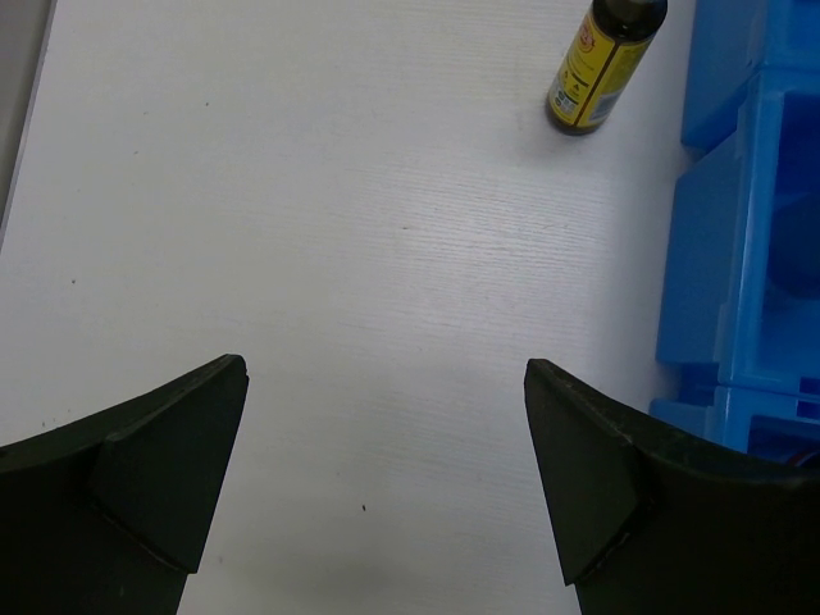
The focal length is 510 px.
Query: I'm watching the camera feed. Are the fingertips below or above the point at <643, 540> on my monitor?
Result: above
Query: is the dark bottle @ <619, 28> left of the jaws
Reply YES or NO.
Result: NO
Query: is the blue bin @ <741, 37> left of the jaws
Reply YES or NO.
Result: NO
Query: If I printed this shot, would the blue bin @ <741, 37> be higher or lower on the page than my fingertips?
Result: higher
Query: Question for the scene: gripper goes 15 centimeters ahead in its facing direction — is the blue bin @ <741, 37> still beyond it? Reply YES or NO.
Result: YES
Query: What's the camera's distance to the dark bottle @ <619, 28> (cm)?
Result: ~25.3 centimeters
